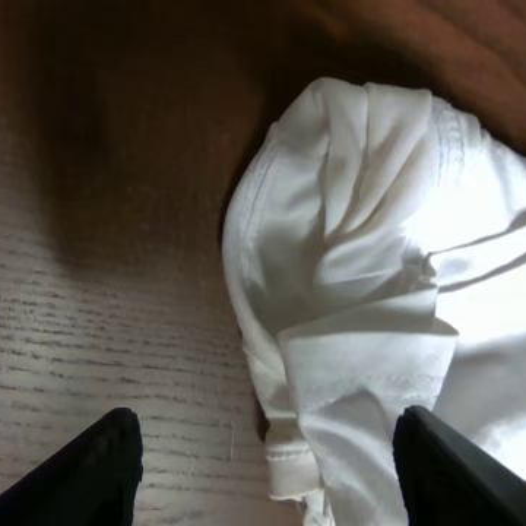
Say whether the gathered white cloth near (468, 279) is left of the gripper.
Nope
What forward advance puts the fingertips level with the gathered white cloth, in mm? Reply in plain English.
About 72 mm along the axis.
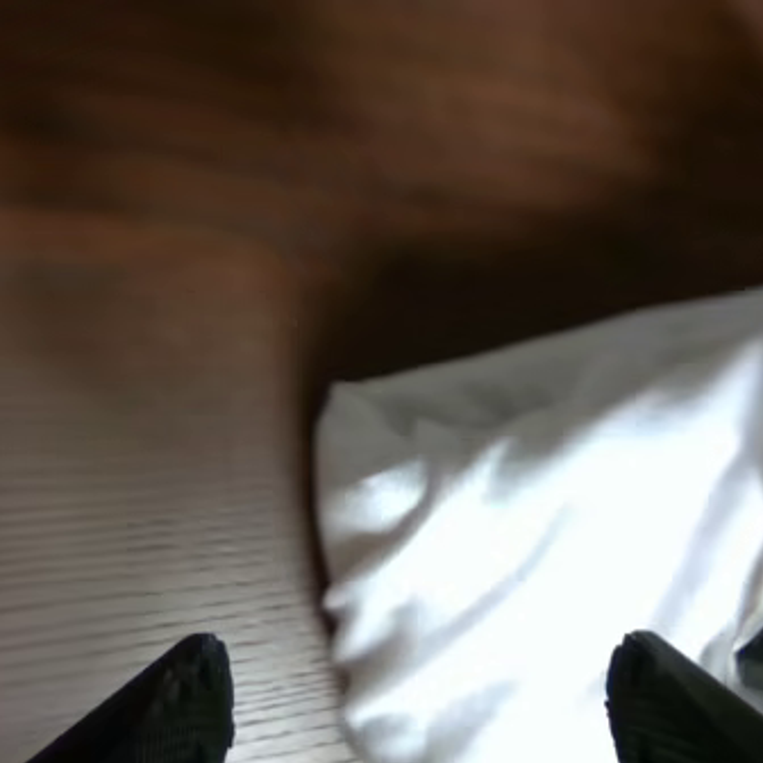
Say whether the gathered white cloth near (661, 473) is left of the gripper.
Nope
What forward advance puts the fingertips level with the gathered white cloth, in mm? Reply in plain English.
About 98 mm along the axis.
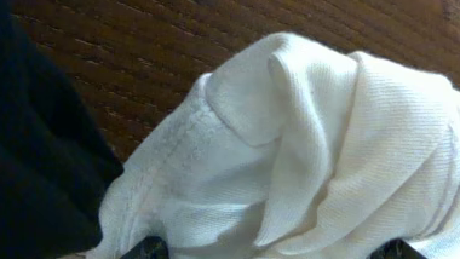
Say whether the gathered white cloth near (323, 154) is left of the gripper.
Nope
